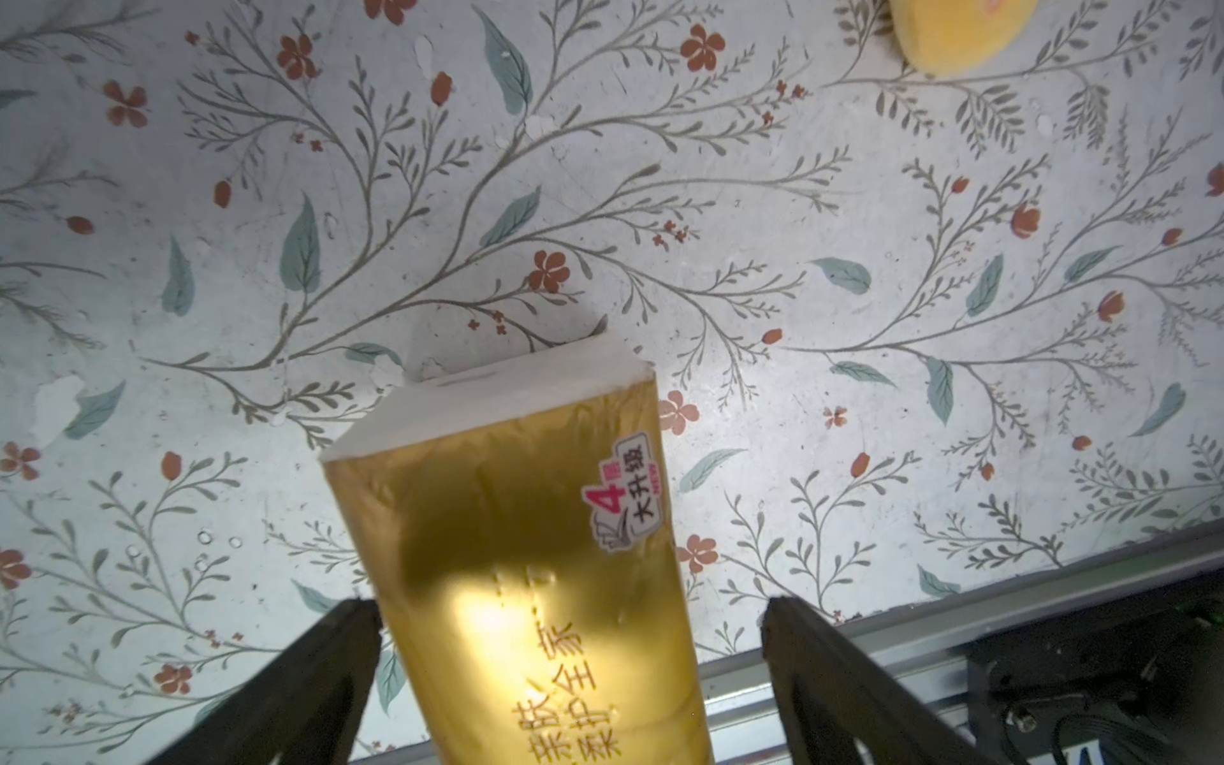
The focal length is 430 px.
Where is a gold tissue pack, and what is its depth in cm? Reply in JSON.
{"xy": [499, 476], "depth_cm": 9.7}
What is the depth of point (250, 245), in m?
0.153
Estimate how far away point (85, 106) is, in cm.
14.1
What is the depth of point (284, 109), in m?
0.144
